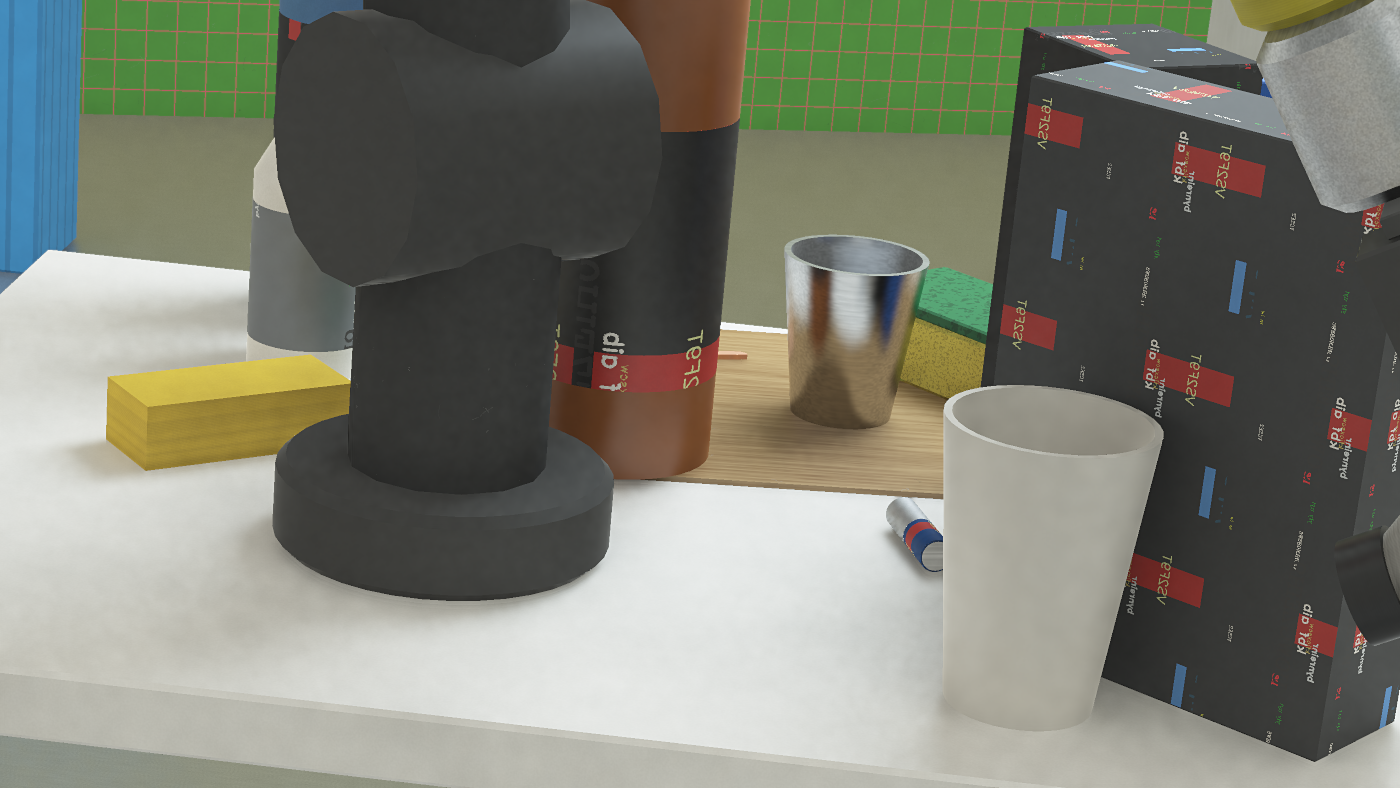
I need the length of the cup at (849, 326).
Looks like 0.09m.
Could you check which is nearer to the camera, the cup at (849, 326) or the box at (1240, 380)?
That's the box.
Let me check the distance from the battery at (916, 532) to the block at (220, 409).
0.30m
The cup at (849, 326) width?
Best guess: 0.06m.
